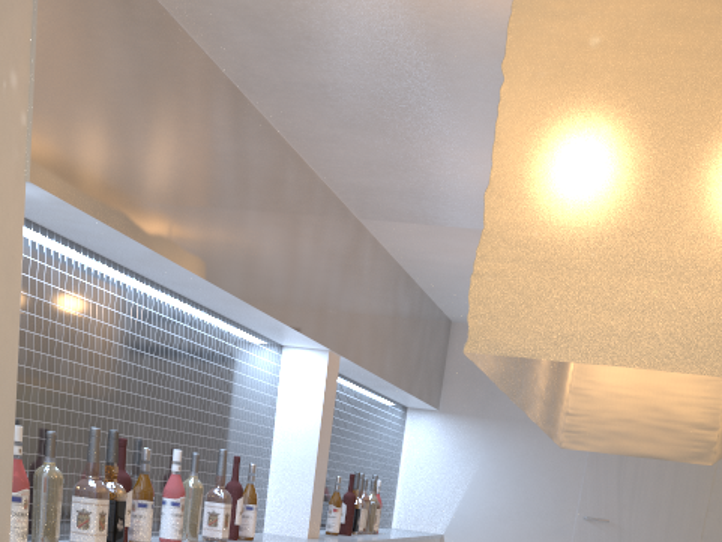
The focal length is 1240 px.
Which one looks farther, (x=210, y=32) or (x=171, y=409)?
(x=171, y=409)

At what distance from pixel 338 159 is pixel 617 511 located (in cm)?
257

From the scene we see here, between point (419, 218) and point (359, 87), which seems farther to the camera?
point (419, 218)

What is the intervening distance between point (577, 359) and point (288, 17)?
0.81 meters

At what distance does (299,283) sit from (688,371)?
1.58m

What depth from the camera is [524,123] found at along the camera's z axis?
1.72 m

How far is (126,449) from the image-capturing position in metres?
2.47

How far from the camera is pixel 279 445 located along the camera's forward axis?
3.44m

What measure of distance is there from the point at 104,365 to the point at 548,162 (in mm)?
979

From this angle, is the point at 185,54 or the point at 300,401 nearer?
the point at 185,54

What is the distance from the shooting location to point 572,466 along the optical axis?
16.9 ft

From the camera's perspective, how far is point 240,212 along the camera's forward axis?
2.66 m

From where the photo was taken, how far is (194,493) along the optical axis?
258cm

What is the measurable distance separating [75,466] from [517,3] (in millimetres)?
1022

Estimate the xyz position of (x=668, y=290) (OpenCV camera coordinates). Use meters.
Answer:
(0.37, 0.03, 1.65)

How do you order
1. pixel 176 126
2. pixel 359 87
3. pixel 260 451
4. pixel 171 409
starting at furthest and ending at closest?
pixel 260 451
pixel 171 409
pixel 359 87
pixel 176 126

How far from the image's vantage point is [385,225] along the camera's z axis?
366 cm

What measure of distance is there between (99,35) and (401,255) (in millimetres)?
2121

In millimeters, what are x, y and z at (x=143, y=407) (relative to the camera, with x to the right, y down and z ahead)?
(-421, 238, 2546)

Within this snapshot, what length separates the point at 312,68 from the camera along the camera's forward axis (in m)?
2.45

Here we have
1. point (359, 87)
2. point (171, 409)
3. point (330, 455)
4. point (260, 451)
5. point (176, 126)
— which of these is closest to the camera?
point (176, 126)

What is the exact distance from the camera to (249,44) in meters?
2.37

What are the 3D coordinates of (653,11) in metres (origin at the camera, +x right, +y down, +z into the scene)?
(0.33, -0.26, 1.71)
